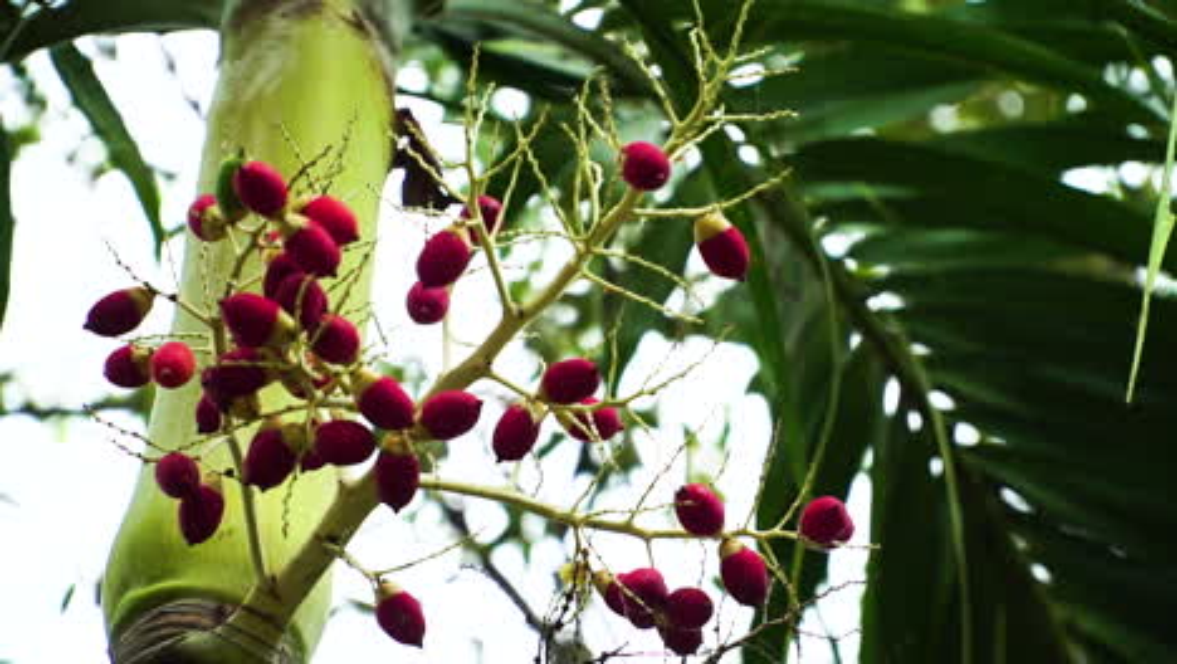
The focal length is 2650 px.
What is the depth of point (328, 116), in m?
1.248
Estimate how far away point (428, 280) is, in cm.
110.0
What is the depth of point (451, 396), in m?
1.053
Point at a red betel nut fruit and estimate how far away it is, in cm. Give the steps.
Location: (255, 320)
Edge pixels: (222, 305), (292, 335)
Span in pixels = √((292 - 222)² + (335 - 305)²) = 76 px
Real span ≈ 3.0 cm
Depth = focal length · real span / span in pixels = 2650 · 3.0 / 76 = 104.6 cm
